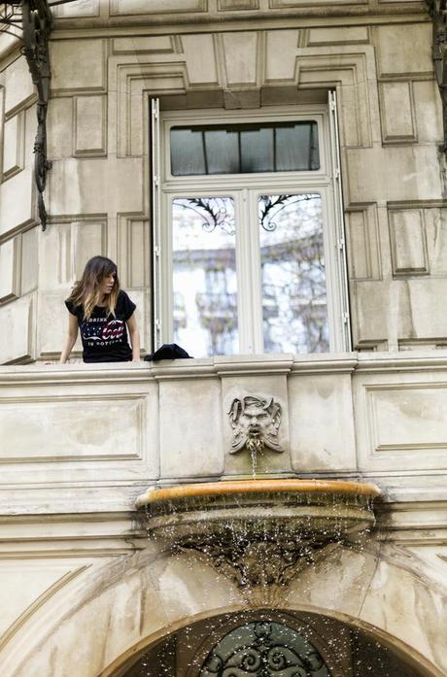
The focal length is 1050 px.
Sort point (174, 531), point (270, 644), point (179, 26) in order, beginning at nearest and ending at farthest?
point (174, 531) < point (270, 644) < point (179, 26)

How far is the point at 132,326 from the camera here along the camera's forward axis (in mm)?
8406

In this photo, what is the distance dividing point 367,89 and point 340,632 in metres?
5.48

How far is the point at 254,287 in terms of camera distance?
10844 millimetres

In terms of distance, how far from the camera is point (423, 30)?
439 inches

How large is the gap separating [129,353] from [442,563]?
2.86 metres

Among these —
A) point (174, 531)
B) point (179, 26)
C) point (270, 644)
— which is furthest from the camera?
point (179, 26)

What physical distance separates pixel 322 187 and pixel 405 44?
1753 millimetres

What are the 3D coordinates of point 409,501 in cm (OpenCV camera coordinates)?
(130, 114, 738)

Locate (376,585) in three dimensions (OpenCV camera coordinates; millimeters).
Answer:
(1060, 1710, 7309)

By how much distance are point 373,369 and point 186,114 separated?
4.71 metres

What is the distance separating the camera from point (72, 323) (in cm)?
844

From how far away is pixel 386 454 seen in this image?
7.59 meters

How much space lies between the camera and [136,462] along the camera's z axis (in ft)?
24.9

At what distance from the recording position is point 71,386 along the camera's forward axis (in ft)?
25.6

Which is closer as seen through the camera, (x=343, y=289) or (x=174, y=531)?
(x=174, y=531)

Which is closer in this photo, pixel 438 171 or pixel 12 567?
pixel 12 567

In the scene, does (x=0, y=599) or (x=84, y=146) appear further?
(x=84, y=146)

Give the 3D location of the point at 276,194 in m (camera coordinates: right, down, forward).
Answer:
(0.56, -1.52, 11.12)

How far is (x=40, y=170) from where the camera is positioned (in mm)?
10609

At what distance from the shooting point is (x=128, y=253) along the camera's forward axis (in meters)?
10.5

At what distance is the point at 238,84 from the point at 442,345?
11.4ft

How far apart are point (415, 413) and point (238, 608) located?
1889 millimetres
